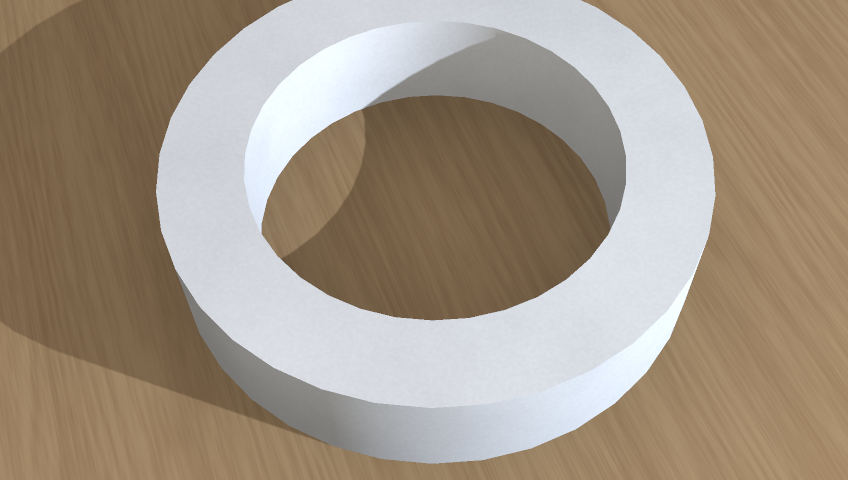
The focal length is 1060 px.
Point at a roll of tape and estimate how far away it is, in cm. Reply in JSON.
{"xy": [448, 364], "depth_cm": 18.4}
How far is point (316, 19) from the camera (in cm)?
23.3
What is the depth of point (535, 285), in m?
0.222
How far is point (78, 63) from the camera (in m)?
0.260
